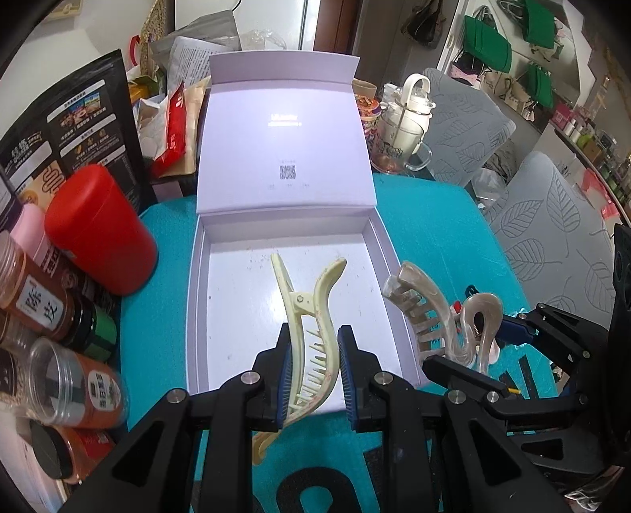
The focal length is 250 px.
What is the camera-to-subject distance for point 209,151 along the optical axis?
268 millimetres

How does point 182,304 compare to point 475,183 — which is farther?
point 475,183

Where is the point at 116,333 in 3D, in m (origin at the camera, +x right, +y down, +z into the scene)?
(-0.249, 0.093, 0.219)

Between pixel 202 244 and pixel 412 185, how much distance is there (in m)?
0.36

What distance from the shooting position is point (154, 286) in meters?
0.26

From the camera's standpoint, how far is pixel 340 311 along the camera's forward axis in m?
0.28

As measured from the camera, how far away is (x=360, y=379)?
7.7 cm

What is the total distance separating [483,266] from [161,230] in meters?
0.51

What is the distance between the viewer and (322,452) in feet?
0.62

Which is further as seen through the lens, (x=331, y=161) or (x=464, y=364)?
(x=331, y=161)

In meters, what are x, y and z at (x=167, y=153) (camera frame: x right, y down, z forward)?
(-0.203, -0.145, 0.272)

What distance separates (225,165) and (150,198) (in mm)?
154

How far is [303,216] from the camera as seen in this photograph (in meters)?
0.29

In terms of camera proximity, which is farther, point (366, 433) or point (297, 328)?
point (366, 433)

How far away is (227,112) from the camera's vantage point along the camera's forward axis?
280mm

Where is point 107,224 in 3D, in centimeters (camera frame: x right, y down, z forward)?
(-21.1, -3.5, 18.1)

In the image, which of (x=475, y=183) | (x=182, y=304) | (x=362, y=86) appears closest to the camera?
(x=182, y=304)

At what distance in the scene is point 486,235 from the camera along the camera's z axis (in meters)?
0.38

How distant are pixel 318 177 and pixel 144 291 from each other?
0.27 m

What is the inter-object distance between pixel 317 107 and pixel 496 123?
21.51 inches

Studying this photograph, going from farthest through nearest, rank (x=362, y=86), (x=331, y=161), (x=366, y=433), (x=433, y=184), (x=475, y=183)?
(x=475, y=183), (x=362, y=86), (x=433, y=184), (x=331, y=161), (x=366, y=433)

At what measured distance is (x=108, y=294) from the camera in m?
0.24

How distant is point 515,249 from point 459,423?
0.55m
